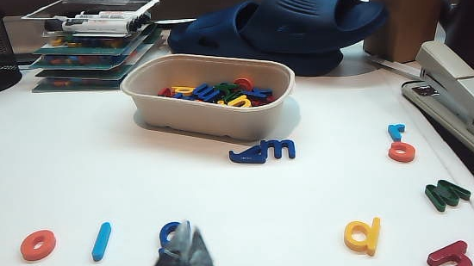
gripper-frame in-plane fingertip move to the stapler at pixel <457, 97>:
Right 0.23 meters / down 0.13 meters
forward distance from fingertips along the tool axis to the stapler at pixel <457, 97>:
0.26 meters
